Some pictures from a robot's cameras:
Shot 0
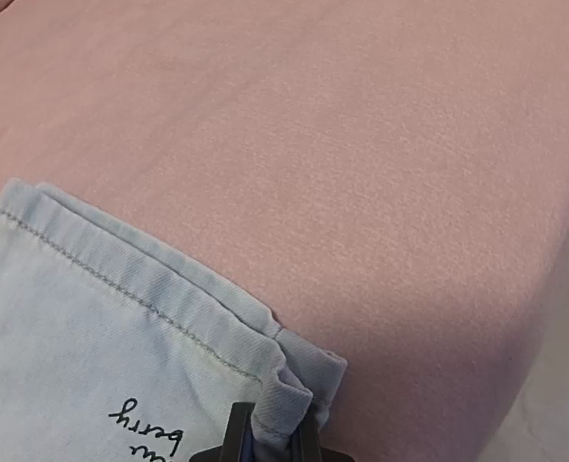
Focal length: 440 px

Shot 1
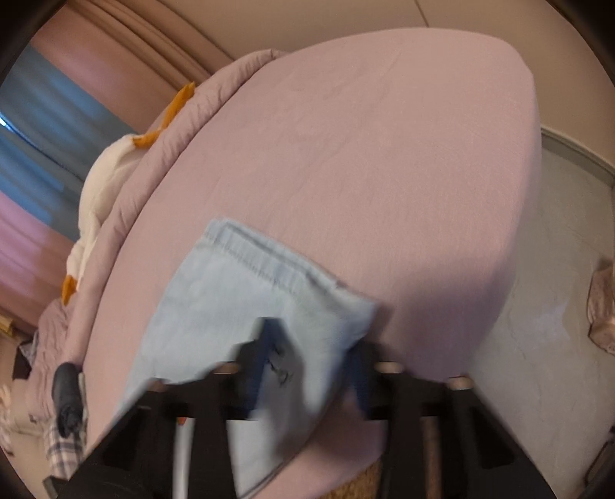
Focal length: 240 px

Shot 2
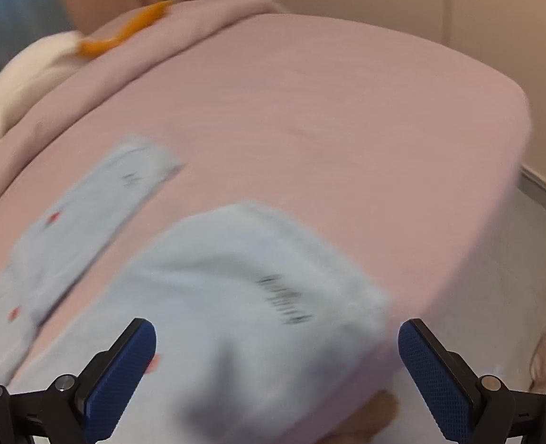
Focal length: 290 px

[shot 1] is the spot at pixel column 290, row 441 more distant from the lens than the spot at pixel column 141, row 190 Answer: No.
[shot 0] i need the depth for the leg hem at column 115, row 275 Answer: 13 cm, roughly.
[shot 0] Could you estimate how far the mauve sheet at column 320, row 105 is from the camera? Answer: It's roughly 15 cm from the lens.
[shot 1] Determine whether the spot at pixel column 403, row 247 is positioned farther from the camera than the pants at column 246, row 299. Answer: No.
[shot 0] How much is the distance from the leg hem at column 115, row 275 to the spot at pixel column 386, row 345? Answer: Close to 8 cm.
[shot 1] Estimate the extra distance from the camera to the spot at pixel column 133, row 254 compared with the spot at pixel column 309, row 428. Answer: The spot at pixel column 133, row 254 sits 27 cm further back.
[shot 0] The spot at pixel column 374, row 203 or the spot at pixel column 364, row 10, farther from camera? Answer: My answer is the spot at pixel column 364, row 10.
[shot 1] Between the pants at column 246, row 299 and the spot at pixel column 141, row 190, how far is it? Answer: Best guess: 53 cm.
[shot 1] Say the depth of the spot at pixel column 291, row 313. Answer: I'd estimate 12 cm.
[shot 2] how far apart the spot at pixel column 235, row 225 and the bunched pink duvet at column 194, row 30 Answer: I get 56 cm.
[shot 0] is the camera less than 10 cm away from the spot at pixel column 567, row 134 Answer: No.
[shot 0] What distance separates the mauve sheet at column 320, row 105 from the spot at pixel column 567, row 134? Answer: I get 9 cm.
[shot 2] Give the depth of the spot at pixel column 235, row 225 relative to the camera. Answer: Somewhere near 21 cm.
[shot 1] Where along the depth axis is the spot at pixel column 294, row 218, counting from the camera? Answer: Around 15 cm.
